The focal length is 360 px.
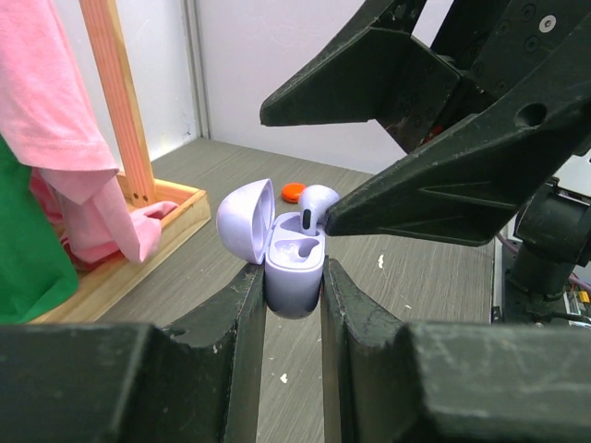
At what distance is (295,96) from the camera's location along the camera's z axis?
181 mm

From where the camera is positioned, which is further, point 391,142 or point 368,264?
point 391,142

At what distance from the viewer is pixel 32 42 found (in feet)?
0.74

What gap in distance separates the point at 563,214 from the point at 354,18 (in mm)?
350

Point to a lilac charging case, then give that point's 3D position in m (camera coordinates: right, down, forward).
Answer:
(295, 289), at (0.000, 0.022, 0.119)

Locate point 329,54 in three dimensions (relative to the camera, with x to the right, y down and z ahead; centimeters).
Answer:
(1.6, -8.1, 17.4)

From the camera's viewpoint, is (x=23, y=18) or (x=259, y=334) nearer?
(x=259, y=334)

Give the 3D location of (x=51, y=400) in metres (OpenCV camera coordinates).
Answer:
(-0.021, 0.015, 0.030)

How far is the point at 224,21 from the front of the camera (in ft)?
2.63

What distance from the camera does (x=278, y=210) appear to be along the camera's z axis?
0.64 metres

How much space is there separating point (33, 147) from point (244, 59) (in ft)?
2.21

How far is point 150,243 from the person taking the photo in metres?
0.46

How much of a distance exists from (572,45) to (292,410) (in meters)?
0.34

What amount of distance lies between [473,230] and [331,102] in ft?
0.32

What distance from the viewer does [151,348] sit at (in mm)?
38

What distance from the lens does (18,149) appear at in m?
0.24

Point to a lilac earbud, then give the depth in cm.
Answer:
[317, 201], 14.0 cm

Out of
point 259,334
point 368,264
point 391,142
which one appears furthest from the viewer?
point 391,142

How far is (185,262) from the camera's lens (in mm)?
520
